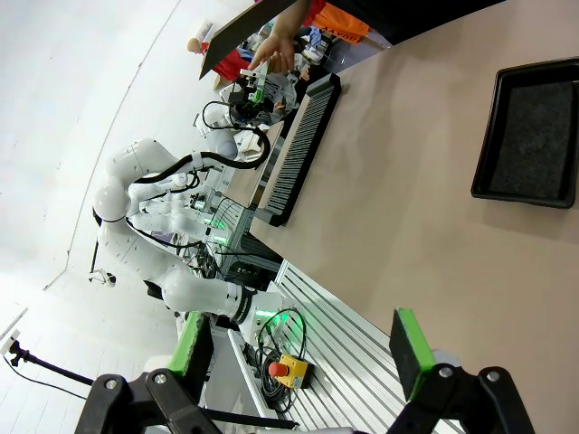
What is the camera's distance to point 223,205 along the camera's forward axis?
8.769 feet

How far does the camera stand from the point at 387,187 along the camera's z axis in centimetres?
55.2

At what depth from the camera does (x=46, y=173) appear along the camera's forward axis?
423.0 cm

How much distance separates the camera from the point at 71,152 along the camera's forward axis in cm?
434.4

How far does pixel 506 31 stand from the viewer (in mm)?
372

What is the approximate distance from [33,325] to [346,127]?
13.313 feet

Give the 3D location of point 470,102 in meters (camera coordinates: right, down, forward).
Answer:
(0.275, -0.185, 0.420)

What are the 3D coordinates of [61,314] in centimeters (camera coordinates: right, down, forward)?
(-304.5, 119.7, 345.4)

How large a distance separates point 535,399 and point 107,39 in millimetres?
5853

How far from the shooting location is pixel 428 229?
432 millimetres

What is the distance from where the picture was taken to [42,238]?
4.447 m

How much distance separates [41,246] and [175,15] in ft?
14.779

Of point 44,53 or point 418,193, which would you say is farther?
point 44,53

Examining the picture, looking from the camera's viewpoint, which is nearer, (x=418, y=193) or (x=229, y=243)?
(x=418, y=193)

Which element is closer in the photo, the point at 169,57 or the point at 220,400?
the point at 220,400

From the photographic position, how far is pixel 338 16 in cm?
225.0

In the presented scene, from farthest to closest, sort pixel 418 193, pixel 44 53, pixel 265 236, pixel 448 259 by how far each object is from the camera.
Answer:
pixel 44 53, pixel 265 236, pixel 418 193, pixel 448 259

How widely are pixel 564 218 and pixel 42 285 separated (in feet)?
17.735

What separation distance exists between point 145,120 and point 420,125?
16.841 feet

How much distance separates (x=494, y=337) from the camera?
28.1cm

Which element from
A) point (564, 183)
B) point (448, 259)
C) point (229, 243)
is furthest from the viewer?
point (229, 243)

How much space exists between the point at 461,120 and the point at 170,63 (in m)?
5.295

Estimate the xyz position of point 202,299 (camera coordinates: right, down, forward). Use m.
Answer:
(-0.269, 0.231, 0.951)
